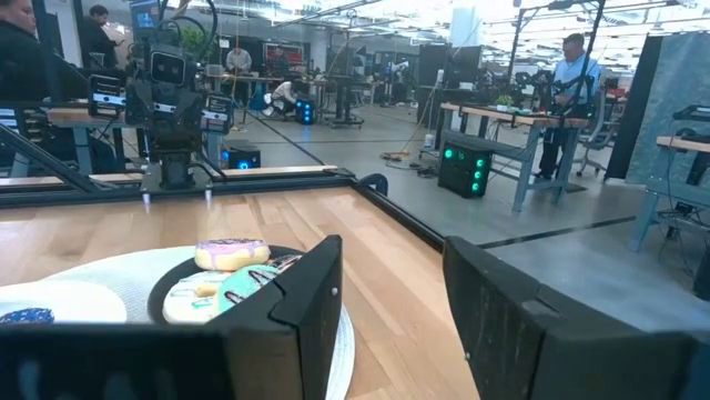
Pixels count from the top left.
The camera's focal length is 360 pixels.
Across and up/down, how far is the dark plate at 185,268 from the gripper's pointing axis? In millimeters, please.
left 201mm, down 160mm
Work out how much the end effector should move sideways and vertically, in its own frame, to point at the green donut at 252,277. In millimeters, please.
left 105mm, down 128mm
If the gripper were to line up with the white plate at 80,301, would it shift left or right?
left
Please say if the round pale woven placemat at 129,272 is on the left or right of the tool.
left
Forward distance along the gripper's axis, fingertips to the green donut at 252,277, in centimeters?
approx. 18.9cm
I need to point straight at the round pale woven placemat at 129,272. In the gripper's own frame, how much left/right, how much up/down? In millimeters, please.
left 278mm, down 175mm
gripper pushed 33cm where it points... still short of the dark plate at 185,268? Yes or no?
no
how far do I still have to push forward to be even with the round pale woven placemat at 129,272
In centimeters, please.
approx. 27.0cm
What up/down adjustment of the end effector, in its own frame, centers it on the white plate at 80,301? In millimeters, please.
down 162mm
